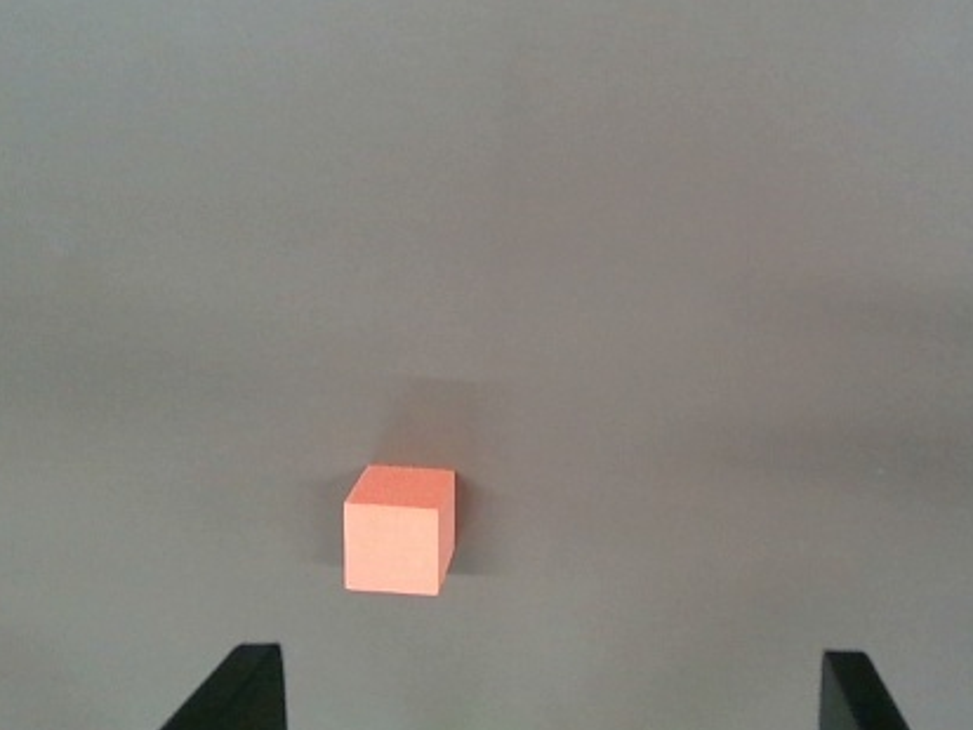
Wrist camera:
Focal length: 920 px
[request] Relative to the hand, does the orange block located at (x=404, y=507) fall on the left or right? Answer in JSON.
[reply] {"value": "left"}
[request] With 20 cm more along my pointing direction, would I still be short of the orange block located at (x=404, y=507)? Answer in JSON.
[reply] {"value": true}
